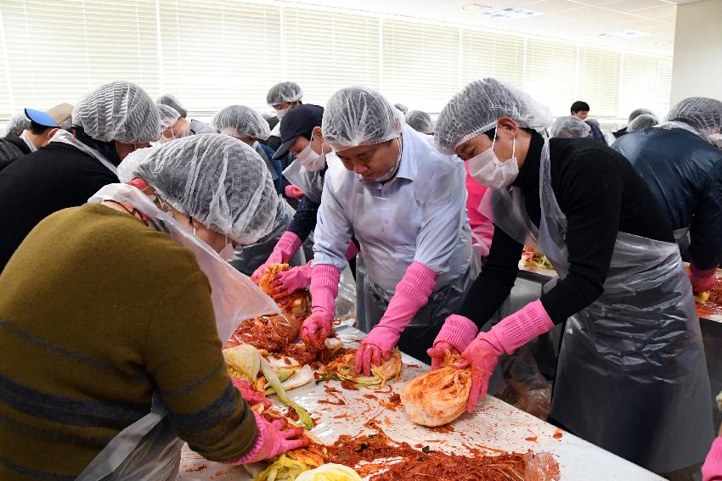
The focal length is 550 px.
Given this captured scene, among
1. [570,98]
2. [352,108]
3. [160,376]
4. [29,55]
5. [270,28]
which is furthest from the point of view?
[570,98]

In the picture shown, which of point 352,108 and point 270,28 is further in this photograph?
point 270,28

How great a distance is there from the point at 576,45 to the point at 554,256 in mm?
12704

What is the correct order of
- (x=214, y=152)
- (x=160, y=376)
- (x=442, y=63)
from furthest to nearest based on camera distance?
(x=442, y=63), (x=214, y=152), (x=160, y=376)

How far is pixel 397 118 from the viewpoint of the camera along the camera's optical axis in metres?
2.46

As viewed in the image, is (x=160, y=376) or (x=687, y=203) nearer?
(x=160, y=376)

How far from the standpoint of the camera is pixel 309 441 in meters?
1.63

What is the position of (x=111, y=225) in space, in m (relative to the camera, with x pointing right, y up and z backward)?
(-0.51, 0.03, -1.11)

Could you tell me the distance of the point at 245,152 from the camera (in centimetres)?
145

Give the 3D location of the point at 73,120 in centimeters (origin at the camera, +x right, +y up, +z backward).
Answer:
(-135, 56, -257)

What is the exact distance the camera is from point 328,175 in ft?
9.02

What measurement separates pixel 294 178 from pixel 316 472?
2374 mm

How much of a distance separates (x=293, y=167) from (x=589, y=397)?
7.22ft

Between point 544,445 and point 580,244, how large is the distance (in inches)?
27.4

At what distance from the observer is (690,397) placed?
2.20m

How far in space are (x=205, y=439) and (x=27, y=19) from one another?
7.08 metres

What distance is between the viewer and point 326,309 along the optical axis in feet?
8.34

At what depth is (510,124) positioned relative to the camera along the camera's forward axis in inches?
81.2

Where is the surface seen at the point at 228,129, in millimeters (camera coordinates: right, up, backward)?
(-1241, 1039, -5090)

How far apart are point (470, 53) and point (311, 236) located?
802 centimetres

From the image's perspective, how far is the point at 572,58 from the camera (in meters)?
13.2

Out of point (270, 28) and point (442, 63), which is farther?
point (442, 63)

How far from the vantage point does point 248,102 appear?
8266mm
